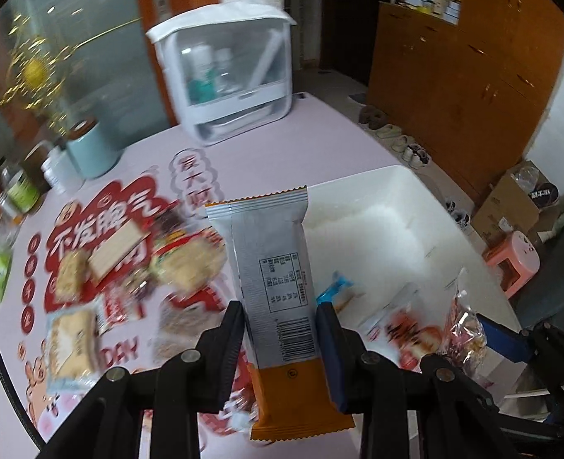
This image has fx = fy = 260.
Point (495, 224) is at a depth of 112.2 cm.
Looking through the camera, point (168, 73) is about 41.3 cm away.
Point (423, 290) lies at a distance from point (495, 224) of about 133.1 cm.
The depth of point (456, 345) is 11.1 cm.
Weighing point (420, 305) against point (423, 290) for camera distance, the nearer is point (420, 305).
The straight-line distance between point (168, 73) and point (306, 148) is 33.6 cm.
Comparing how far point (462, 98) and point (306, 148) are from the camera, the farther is point (462, 98).
